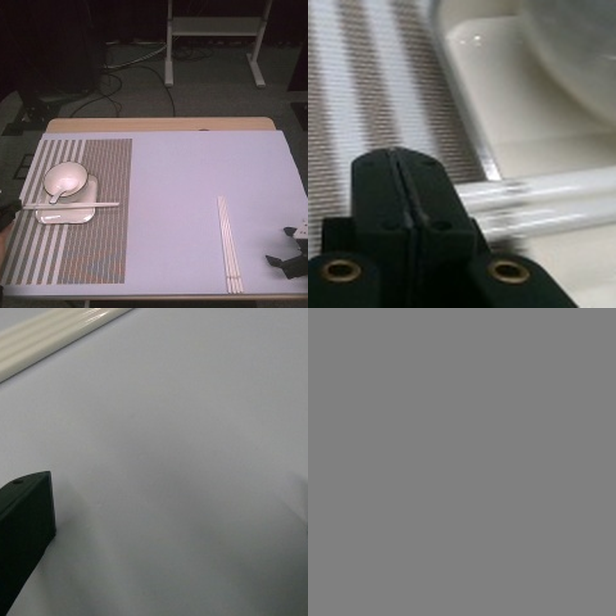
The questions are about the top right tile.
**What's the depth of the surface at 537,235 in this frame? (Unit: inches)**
About 6 inches.

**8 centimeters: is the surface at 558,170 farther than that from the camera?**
yes

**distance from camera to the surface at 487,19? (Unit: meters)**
About 0.21 meters from the camera.

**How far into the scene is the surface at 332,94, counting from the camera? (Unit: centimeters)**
Approximately 17 centimeters.

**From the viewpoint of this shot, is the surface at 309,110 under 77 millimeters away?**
no

